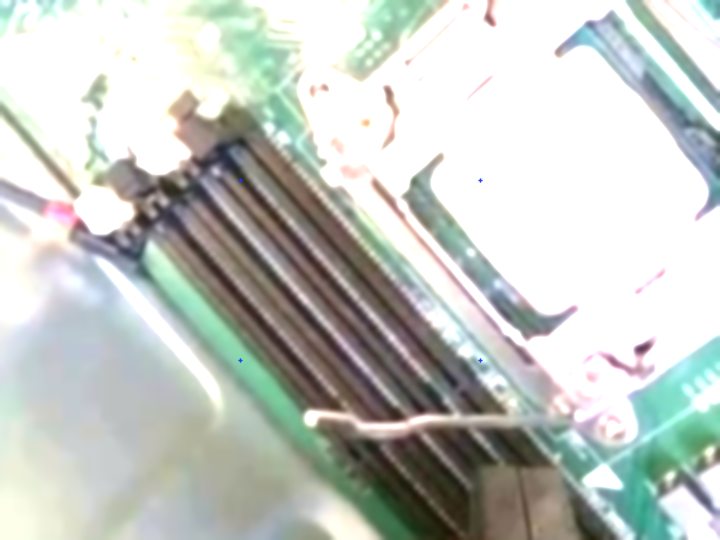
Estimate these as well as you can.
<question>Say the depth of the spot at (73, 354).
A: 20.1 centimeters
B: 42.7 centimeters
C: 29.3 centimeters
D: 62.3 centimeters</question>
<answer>A</answer>
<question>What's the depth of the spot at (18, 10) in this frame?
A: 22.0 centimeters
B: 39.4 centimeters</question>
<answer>A</answer>
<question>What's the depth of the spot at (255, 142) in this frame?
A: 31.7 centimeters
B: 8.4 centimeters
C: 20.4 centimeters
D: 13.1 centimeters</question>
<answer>C</answer>
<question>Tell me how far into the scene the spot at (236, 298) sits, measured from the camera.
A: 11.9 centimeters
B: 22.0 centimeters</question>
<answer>B</answer>
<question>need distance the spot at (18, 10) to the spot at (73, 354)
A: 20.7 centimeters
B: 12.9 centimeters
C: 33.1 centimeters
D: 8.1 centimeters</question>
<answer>D</answer>
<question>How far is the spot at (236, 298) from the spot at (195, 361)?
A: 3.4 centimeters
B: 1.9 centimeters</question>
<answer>B</answer>
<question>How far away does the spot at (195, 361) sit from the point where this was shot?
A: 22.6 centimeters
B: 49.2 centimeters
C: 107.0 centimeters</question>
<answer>A</answer>
